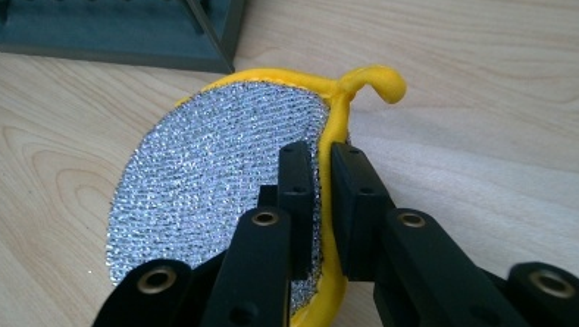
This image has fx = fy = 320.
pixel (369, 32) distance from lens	7 inches.
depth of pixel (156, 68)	8 inches.
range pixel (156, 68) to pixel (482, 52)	7 inches.
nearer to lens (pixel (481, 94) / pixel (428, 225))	Pixel (428, 225).
